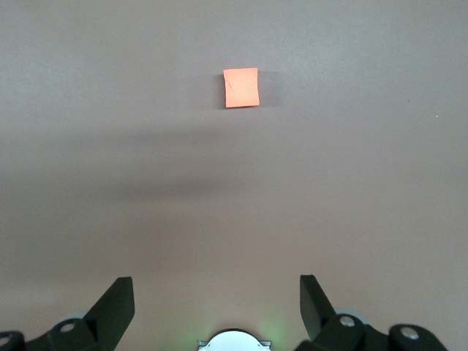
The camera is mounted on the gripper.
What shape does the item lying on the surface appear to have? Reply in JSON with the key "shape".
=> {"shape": "roughly square"}
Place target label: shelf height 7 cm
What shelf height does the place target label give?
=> The label gives a shelf height of 7 cm.
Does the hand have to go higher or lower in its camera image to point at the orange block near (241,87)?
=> up
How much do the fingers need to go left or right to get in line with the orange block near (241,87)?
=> right 0.025 m
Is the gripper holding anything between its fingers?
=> No, there is nothing held between the gripper's fingers.
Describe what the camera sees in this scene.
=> A small orange object sits on a plain, smooth grey-beige surface, toward the top of the view. Two black gripper fingers reach in from the bottom corners, with a white rounded part between them at the bottom edge. The rest of the surface is empty apart from soft shadows and reflections.
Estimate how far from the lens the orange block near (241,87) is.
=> 0.502 m
